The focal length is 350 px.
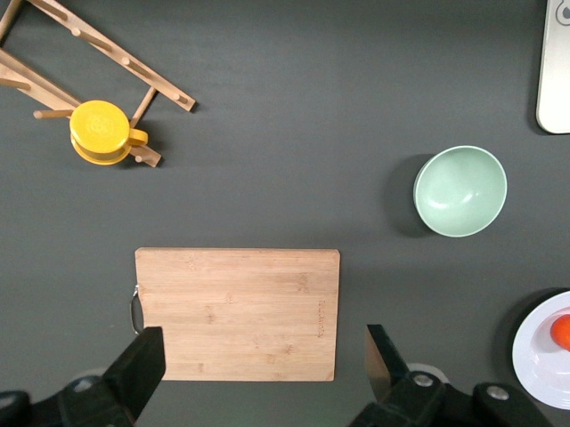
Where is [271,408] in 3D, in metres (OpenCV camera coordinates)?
(-0.030, 0.350, 0.626)

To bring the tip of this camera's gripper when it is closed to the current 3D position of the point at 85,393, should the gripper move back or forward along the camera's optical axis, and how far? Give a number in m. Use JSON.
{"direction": "back", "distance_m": 0.064}

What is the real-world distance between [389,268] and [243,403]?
1.180 ft

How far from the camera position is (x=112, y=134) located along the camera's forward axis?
435mm

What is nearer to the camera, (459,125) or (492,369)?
(459,125)

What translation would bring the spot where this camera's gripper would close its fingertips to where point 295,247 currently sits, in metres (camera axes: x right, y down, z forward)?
(0.023, -0.012, 0.404)

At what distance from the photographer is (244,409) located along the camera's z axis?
2.054 ft

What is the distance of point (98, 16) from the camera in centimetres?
49.7

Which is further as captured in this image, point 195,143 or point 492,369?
point 492,369

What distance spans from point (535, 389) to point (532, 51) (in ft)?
1.831

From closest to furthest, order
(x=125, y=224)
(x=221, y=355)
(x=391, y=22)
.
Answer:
(x=391, y=22) → (x=125, y=224) → (x=221, y=355)

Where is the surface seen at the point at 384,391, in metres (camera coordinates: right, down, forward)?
(0.034, 0.061, 0.119)

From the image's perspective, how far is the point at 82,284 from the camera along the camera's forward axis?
1.891ft

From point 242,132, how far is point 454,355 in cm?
53.3

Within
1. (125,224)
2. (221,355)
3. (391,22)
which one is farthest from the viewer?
(221,355)

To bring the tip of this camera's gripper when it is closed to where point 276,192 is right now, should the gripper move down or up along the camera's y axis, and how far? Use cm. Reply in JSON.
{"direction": "up", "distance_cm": 10.1}

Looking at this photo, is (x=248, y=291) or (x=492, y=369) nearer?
(x=248, y=291)

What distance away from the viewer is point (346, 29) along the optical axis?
505 mm

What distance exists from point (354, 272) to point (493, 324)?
27.0cm

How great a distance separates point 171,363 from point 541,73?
75.5 cm

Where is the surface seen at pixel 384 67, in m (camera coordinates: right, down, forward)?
(0.145, -0.226, 0.516)

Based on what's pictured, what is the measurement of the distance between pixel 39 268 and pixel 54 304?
0.222ft

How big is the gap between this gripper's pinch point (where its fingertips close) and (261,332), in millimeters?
443

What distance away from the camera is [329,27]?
50.4cm

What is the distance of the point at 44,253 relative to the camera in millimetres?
565

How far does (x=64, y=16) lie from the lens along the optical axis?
1.432 feet

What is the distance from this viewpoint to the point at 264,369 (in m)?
0.599
